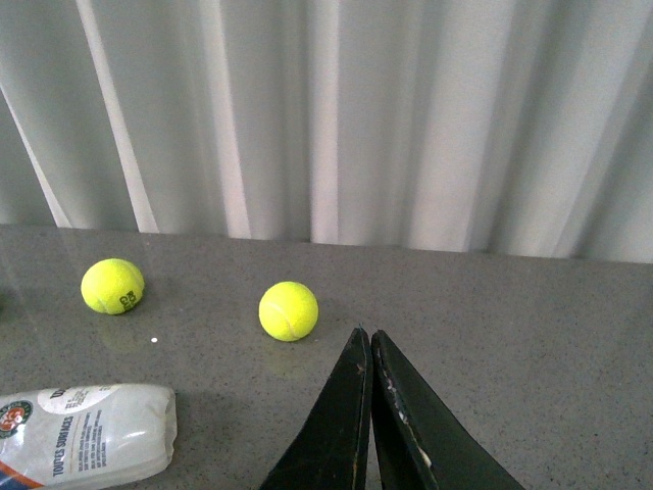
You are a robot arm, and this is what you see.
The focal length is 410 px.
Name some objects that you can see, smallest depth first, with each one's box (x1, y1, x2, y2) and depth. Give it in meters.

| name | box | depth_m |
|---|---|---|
| clear plastic bottle | [0, 384, 177, 490] | 0.305 |
| yellow tennis ball | [259, 282, 318, 342] | 0.445 |
| yellow tennis ball | [81, 258, 145, 314] | 0.481 |

